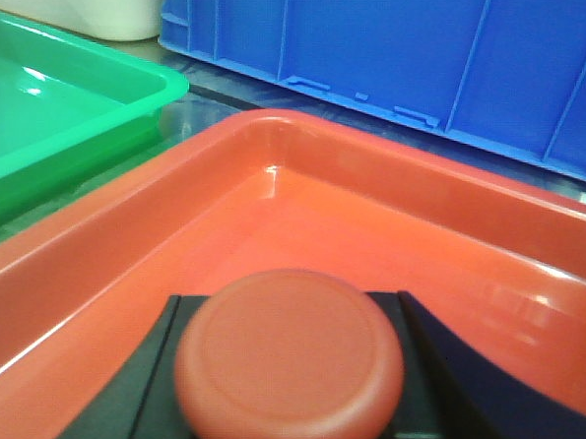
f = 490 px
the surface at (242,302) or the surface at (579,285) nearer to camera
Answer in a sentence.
The surface at (242,302) is closest.
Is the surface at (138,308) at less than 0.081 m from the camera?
No
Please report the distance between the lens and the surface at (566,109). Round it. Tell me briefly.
About 0.29 m.
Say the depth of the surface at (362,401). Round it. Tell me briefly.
About 0.08 m.
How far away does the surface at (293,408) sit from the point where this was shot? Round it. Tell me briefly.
Approximately 0.08 m.
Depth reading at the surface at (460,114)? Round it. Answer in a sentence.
I'd estimate 0.33 m.
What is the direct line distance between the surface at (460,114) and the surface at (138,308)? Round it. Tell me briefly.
Roughly 0.24 m in a straight line.
